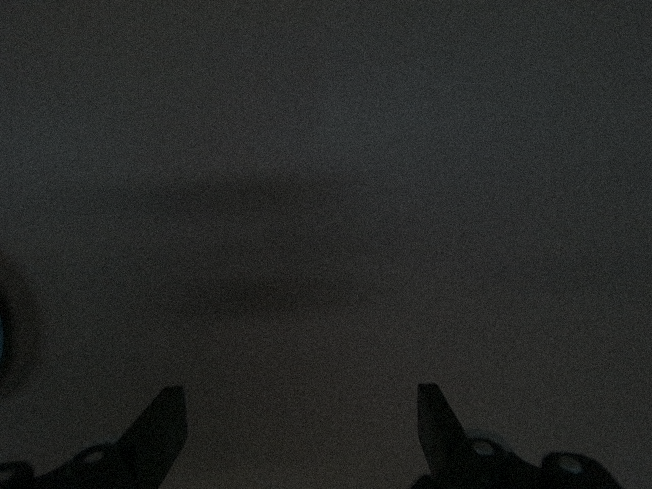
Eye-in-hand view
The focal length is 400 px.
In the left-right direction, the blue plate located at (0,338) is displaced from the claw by 29.4 centimetres left.
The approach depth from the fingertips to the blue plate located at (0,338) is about 20.0 centimetres.
